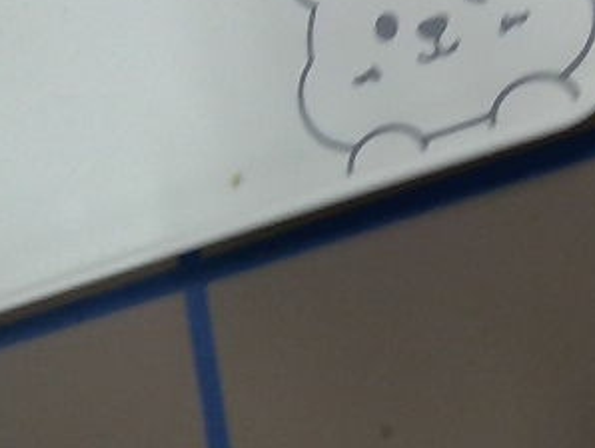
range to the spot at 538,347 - 0.303 m.
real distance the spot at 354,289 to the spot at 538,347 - 0.071 m.
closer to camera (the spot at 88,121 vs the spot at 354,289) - The spot at 354,289.
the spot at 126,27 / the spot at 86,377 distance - 0.147 m.
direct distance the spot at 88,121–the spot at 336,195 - 0.126 m.
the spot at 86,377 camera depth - 0.388 m.
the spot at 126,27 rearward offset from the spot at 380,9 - 0.056 m.
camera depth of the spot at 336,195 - 0.336 m.
